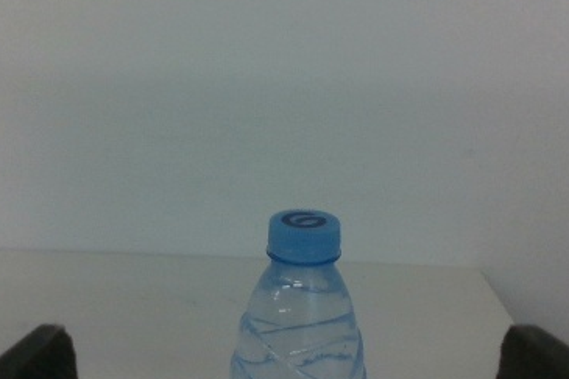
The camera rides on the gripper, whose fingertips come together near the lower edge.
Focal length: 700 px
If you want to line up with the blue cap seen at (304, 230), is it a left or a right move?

right

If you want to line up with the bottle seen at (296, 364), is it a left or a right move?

right

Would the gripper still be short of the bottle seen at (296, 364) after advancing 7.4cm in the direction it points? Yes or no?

yes

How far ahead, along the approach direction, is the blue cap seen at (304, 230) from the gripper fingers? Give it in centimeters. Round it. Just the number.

17

